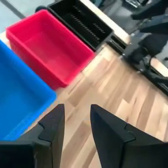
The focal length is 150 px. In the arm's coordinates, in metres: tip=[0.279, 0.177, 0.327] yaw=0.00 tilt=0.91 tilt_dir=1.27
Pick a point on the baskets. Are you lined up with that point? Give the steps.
Baskets: at (49, 51)
Spot straight below the gripper: (23, 152)
Offset right in the picture ≈ 0.015 m
Offset up in the picture ≈ 0.221 m
Picture right, in the arm's axes = (cos(yaw), sin(yaw)) = (cos(0.00), sin(0.00)) = (1.000, 0.000)
Picture up, in the arm's axes = (-sin(yaw), cos(yaw)) = (0.000, 1.000)
Move = offset right * picture right + offset up * picture up = 0.015 * (1.000, 0.000) + 0.221 * (0.000, 1.000) = (0.015, 0.221) m
Target = tip + move = (0.279, 0.177) + (0.015, 0.221) = (0.294, 0.398) m
Length of the move = sqrt(0.015^2 + 0.221^2) = 0.222 m
Lined up (within 0.02 m)? 0.222 >= 0.02, so no
